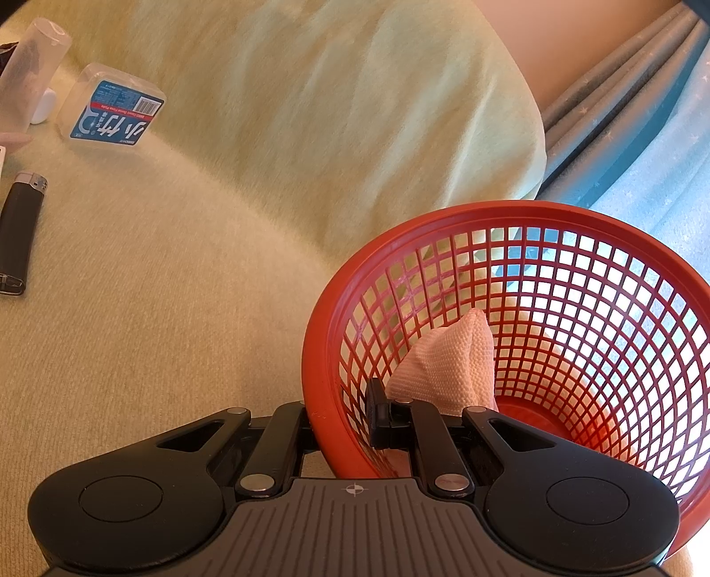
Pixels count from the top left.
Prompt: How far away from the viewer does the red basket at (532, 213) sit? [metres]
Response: 0.156 m

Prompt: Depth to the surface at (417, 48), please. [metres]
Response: 0.293 m

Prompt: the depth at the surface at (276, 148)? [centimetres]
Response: 34.0 cm

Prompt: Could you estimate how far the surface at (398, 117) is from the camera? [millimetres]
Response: 338 mm

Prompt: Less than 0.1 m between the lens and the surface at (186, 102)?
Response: no

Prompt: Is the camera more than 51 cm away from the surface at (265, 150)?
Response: no

